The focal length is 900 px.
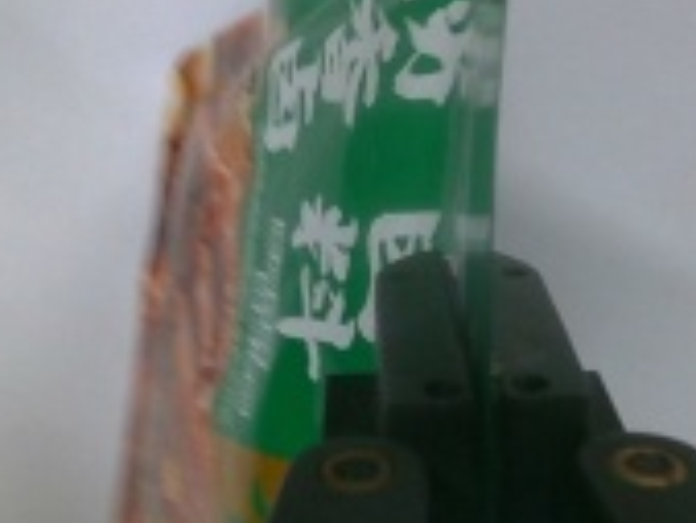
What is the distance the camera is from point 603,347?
0.797 ft

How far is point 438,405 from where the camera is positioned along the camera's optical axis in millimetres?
81

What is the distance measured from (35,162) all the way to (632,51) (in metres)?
0.187

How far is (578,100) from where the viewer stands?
0.253m

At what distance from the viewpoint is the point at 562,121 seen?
0.253 meters

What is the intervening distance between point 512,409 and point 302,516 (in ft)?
0.077

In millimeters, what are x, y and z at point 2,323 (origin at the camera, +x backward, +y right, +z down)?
(-287, -110, 20)

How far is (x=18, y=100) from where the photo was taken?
294mm

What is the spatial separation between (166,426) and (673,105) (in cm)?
17.1

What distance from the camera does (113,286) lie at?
0.914 feet

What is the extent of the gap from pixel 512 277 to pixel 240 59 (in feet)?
0.564

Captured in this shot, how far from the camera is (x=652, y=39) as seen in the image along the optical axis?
0.821 feet

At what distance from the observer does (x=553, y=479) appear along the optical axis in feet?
0.265

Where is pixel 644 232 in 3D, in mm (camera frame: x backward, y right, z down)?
(-244, 82, -8)

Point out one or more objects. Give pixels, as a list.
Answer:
- pouch (376, 150)
